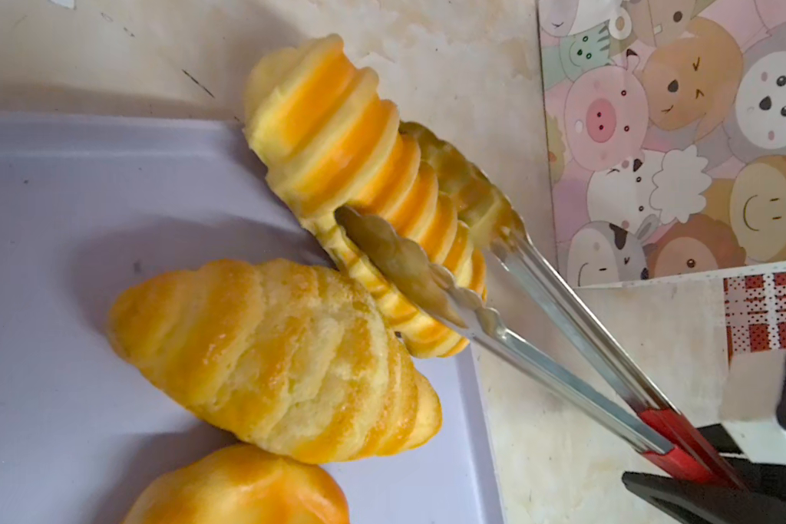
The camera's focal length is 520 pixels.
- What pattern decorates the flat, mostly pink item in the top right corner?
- It is covered with cartoon animal faces.
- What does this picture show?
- A pair of metal tongs with red sections grips a ridged, golden bread-like item at the edge of a pale purple tray holding more bread-like items.
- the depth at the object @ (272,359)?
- 16.4 centimetres
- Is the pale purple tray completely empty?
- No, there are bread-like items on it.
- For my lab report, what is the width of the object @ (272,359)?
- 6.2 centimetres
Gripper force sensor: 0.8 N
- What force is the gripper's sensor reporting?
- 0.8 N
